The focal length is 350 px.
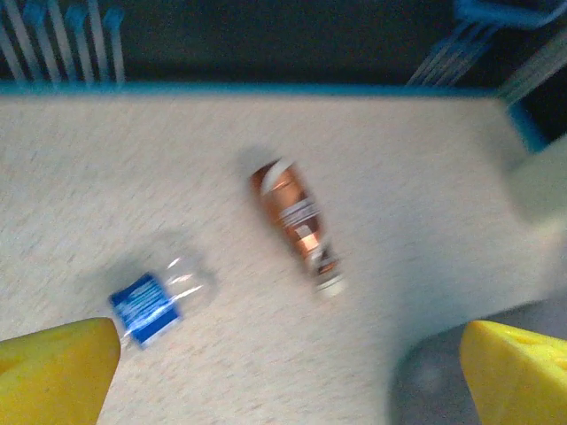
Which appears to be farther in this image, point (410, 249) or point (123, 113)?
point (410, 249)

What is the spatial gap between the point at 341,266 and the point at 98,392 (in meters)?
0.364

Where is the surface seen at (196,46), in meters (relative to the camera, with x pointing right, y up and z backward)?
(-0.113, 0.214, -0.442)

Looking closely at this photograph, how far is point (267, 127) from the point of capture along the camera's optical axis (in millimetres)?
493

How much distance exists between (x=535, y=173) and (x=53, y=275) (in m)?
0.679

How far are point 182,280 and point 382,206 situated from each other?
0.291 metres

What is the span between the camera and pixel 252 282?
38.5cm

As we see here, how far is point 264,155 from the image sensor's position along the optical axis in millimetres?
469

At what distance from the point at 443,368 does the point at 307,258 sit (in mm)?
175

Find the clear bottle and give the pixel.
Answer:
(159,299)

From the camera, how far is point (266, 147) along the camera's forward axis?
0.476 m

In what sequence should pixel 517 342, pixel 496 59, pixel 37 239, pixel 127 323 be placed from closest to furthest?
1. pixel 517 342
2. pixel 127 323
3. pixel 37 239
4. pixel 496 59

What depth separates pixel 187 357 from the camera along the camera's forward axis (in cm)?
33.2

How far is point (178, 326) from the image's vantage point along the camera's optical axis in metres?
0.341

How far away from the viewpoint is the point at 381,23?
1.643 feet

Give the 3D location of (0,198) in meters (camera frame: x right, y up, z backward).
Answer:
(-0.284, 0.013, -0.342)

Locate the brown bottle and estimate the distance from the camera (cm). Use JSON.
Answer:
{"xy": [296, 222], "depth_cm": 37.6}

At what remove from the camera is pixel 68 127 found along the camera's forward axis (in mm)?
399

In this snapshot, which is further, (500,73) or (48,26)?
(500,73)
